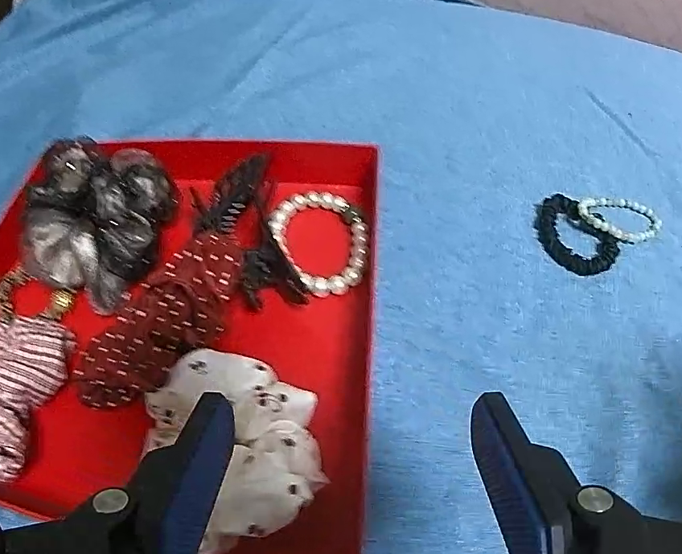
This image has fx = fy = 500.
Is the red tray located at <371, 252> in front of the white scrunchie located at <262, 445>, as seen from the camera? Return a boolean. -> False
Say the depth of the spot at <654, 63>. -> 0.439 m
Please determine how far apart the spot at <102, 168> and the red tray located at <371, 252> are. -> 0.155 m
Find the distance between the spot at <82, 63> and the camera. -> 0.439 m
